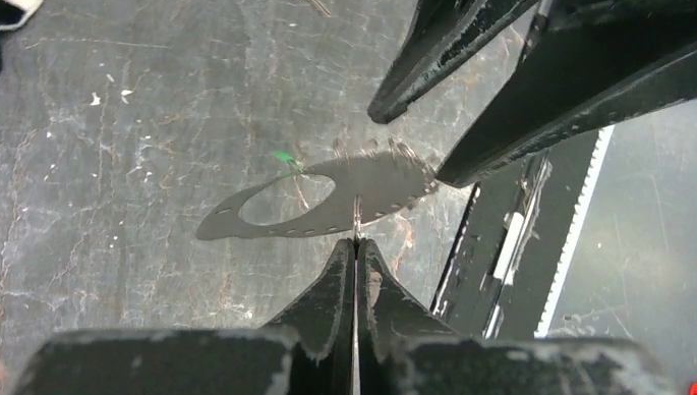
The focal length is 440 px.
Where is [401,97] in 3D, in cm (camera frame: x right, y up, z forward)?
(1.5, 2.9, 12.4)

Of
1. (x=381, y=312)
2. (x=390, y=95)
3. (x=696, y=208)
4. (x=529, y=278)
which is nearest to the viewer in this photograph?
(x=381, y=312)

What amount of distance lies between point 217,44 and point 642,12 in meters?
0.35

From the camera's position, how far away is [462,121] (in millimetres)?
439

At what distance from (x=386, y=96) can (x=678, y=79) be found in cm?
7.4

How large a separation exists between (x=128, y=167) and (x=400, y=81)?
327 millimetres

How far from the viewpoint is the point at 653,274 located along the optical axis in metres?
0.48

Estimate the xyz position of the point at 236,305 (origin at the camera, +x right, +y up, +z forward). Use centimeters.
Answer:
(-9.9, -9.6, 39.6)

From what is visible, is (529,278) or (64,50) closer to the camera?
(64,50)

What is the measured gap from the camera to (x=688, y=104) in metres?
0.49

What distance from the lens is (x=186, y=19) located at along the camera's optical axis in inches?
15.37

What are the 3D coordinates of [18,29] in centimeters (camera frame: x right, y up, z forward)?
(-27.2, 13.9, 36.5)

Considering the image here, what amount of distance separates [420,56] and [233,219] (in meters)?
0.31

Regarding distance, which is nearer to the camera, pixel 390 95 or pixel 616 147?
pixel 390 95

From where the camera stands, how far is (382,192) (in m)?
0.42

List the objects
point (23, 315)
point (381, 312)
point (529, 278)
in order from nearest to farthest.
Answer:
point (381, 312) < point (23, 315) < point (529, 278)

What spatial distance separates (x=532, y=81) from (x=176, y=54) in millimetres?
337

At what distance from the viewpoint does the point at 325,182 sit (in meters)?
0.41

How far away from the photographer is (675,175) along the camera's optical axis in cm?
48.5

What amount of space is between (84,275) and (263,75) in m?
0.23

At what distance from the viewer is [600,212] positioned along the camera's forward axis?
1.527 ft

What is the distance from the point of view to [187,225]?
38.9 centimetres

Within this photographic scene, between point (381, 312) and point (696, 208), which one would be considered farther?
point (696, 208)
